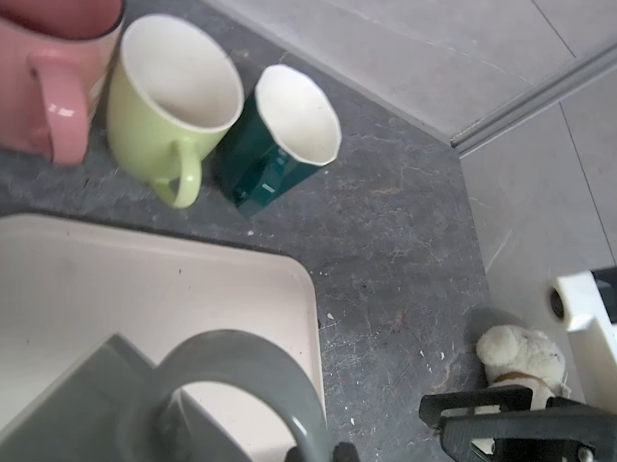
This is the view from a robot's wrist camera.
Looking at this picture, how long is the pale green mug located at x=164, y=130? A rough figure will do. Don't use digits.
one hundred sixteen millimetres
Estimate the actual length of the dark teal mug located at x=270, y=141. A rough figure will do. Don't use digits.
one hundred nineteen millimetres
Camera-to-dark teal mug located at x=270, y=141 range? A rough figure will do. Don't use digits.
two hundred eighty-three millimetres
how far away is the pink mug located at x=58, y=7 from the camera in this shot
A rough figure will do. Don't use digits.
two hundred forty-two millimetres
